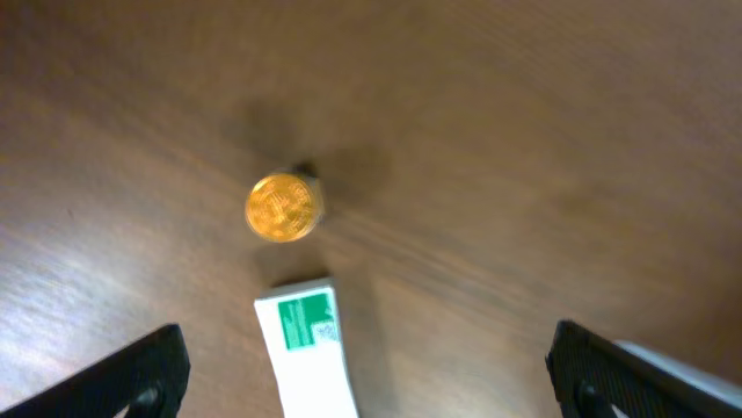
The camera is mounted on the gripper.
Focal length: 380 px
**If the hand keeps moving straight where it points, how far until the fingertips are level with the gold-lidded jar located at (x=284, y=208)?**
12.3 cm.

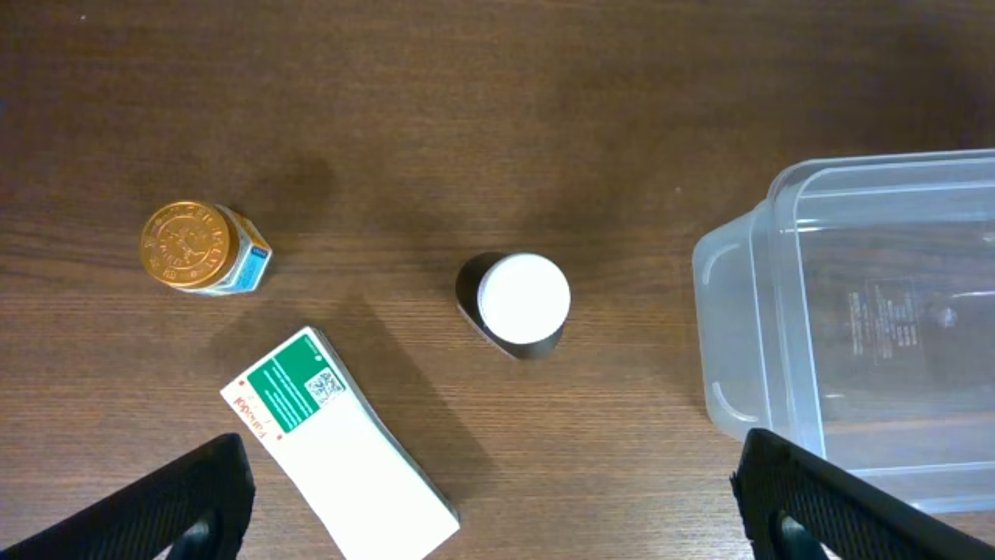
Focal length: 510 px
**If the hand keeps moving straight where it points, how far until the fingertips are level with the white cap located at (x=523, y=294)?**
7.4 cm.

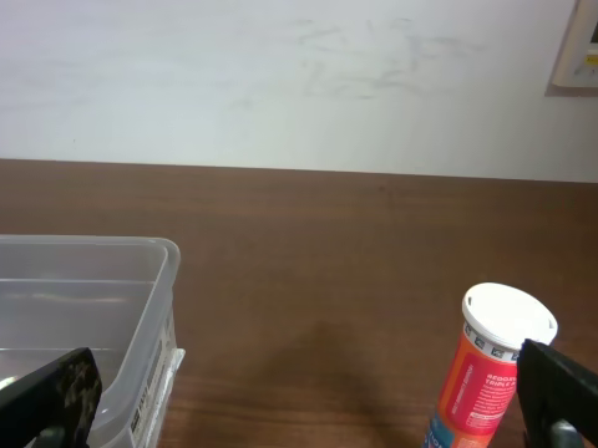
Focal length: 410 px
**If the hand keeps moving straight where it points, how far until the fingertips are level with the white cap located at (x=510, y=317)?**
5.5 cm.

